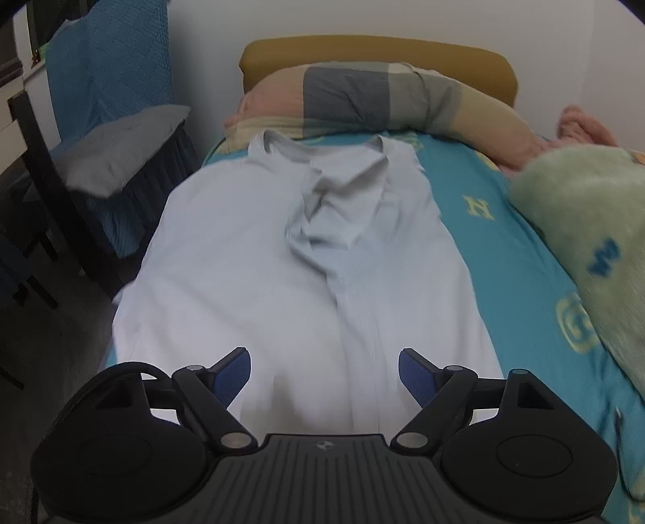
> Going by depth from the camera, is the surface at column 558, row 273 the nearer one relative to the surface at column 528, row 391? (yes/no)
no
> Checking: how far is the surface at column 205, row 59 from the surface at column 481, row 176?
roughly 36.3 inches
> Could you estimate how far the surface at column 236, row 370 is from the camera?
4.8 inches or so.
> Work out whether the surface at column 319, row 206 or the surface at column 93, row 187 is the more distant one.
The surface at column 93, row 187 is further.
